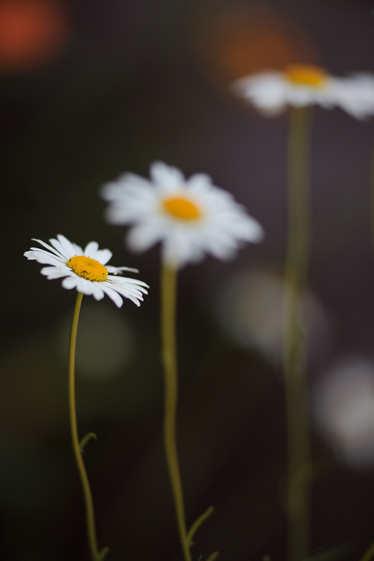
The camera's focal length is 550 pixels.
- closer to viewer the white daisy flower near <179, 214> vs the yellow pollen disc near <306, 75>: white daisy flower
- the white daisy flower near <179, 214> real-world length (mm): 44
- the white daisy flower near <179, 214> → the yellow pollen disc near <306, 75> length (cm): 7
